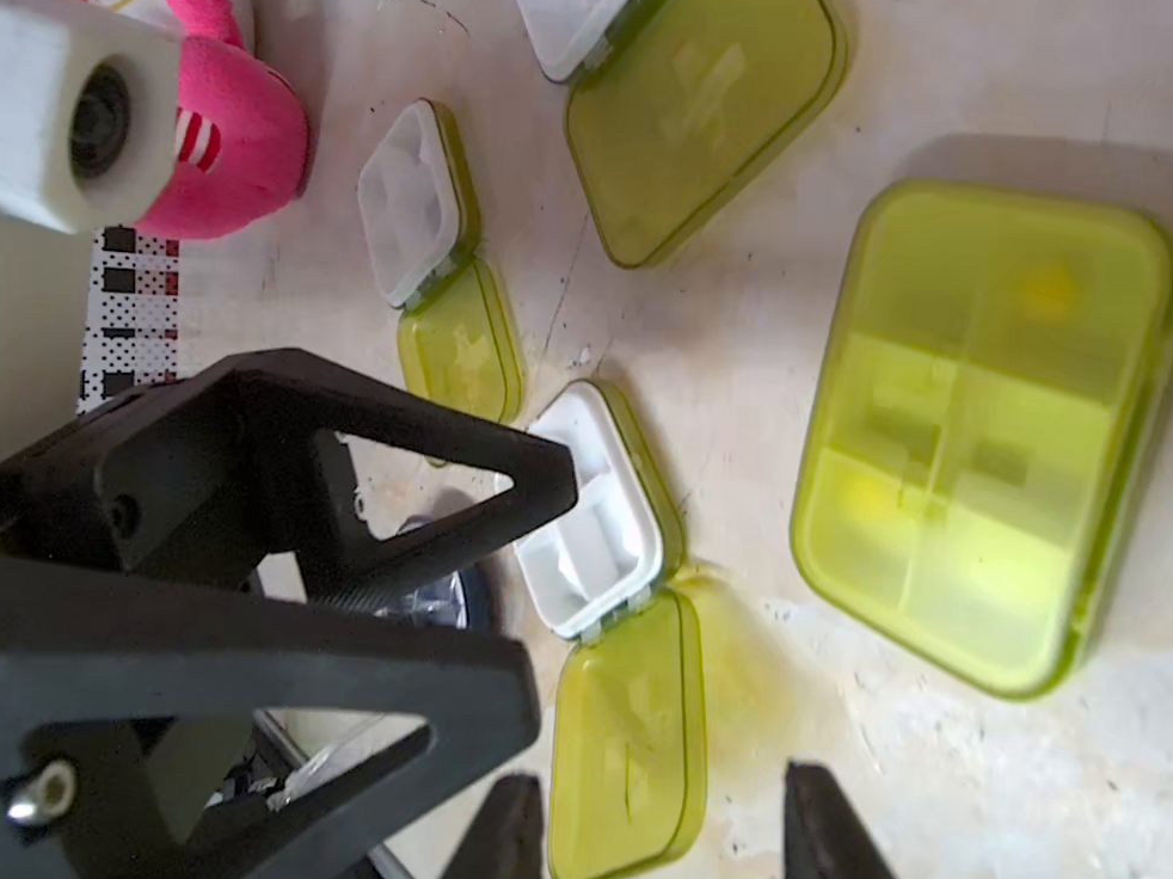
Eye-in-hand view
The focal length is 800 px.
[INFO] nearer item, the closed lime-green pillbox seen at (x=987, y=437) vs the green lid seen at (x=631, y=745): the closed lime-green pillbox
